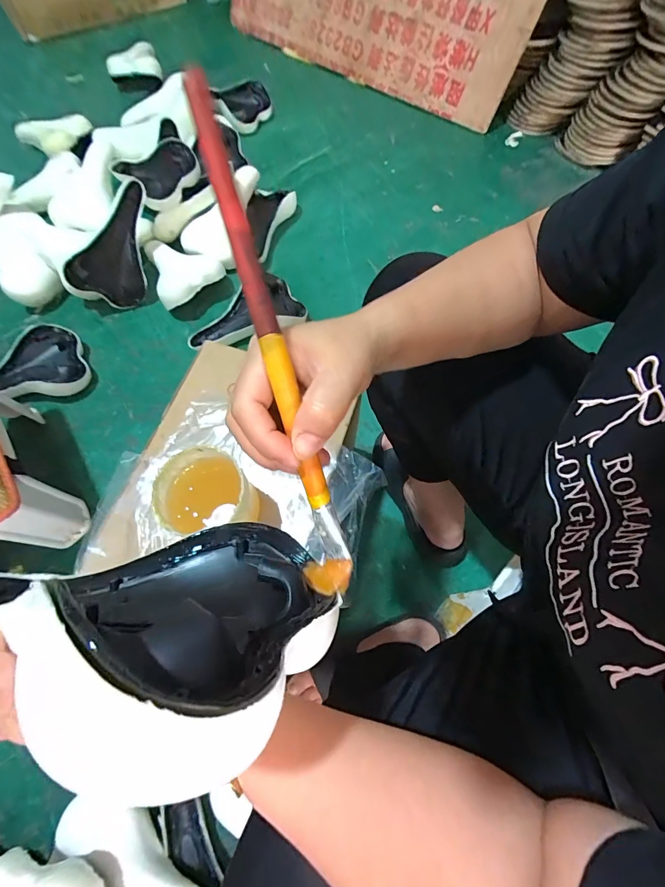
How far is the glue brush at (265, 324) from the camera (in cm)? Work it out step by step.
Edge pixels: (201, 70), (331, 595)
Real size across the line of sight ≈ 29.8 cm
Apparent size = √((331 - 201)² + (595 - 70)²) = 541 px
Focal length ≈ 380 px
Depth = focal length · real size / apparent size = 380 · 29.8 / 541 = 20.9 cm
